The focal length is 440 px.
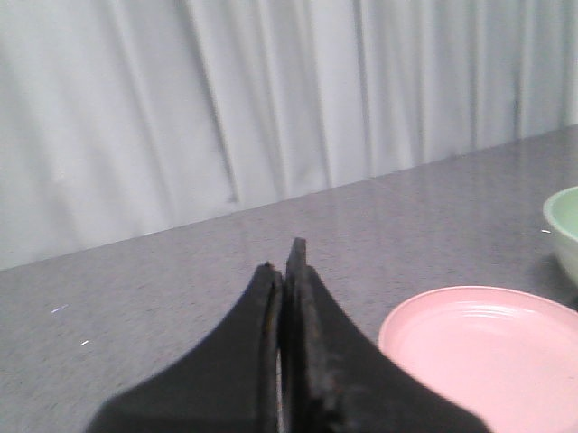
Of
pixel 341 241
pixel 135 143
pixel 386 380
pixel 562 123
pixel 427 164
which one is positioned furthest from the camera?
pixel 562 123

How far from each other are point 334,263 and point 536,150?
578mm

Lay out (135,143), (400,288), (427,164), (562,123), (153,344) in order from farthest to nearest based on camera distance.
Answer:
(562,123) > (427,164) > (135,143) > (400,288) > (153,344)

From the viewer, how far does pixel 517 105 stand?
3.242ft

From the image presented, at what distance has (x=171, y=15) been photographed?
0.68 metres

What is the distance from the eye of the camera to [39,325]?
557mm

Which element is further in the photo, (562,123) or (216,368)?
(562,123)

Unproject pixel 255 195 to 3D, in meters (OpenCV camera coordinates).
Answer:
(-0.065, -0.002, 0.823)

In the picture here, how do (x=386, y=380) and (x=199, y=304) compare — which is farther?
(x=199, y=304)

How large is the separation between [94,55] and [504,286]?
2.094 ft

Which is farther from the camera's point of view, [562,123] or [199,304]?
[562,123]

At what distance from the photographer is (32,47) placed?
637 mm

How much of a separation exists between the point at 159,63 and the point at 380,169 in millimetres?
470

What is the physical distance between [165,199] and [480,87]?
2.217 feet

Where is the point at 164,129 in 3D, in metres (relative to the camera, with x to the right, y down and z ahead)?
(-0.205, -0.110, 0.729)

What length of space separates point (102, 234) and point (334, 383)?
0.77 meters

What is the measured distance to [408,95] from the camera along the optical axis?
34.44 inches

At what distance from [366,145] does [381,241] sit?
0.943ft

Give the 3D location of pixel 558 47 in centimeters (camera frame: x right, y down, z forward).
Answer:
(58.8, -32.6, 97.6)

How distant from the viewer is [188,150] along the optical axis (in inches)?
29.67

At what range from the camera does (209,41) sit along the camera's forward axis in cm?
70.8

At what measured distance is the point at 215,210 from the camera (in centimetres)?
80.7

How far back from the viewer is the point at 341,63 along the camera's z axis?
803 mm
